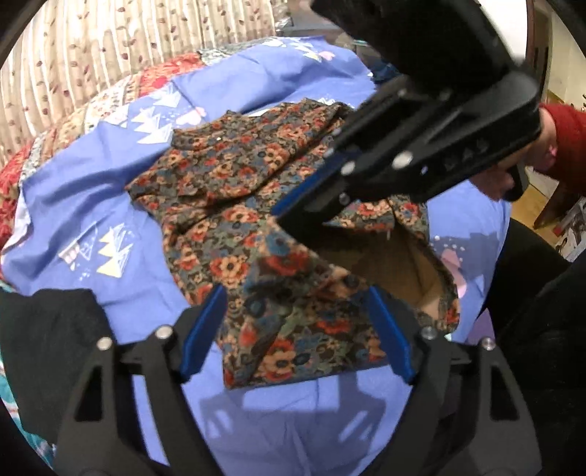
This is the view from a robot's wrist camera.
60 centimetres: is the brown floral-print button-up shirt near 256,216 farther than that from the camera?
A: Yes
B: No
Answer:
B: No
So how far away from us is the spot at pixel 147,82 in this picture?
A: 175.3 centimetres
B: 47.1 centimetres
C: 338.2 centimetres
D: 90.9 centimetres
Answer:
B: 47.1 centimetres
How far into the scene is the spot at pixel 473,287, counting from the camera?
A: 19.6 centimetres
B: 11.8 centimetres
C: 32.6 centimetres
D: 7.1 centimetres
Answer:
A: 19.6 centimetres
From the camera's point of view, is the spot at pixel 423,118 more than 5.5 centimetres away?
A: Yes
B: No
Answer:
A: Yes
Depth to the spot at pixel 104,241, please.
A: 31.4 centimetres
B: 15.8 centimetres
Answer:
A: 31.4 centimetres
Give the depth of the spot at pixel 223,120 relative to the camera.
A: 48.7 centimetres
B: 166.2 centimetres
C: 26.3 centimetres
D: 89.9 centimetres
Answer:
A: 48.7 centimetres
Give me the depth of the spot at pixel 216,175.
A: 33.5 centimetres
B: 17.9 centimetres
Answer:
A: 33.5 centimetres
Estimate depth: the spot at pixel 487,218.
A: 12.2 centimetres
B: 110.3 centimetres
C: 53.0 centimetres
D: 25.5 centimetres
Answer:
D: 25.5 centimetres
